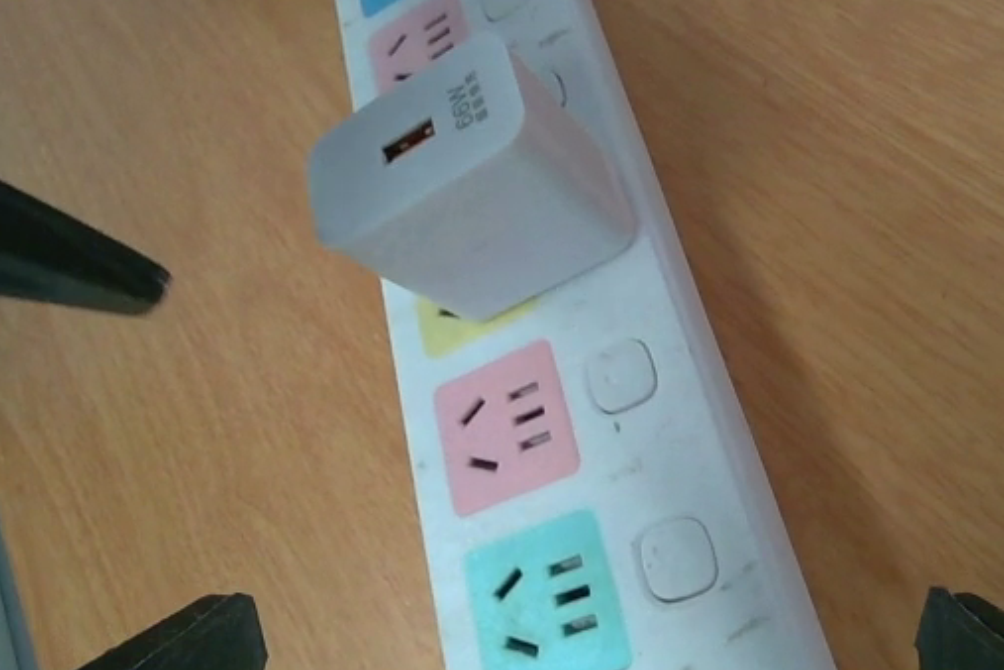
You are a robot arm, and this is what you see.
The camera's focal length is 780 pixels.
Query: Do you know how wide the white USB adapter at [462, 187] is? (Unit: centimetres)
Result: 5.2
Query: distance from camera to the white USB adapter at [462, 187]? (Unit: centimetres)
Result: 14.3
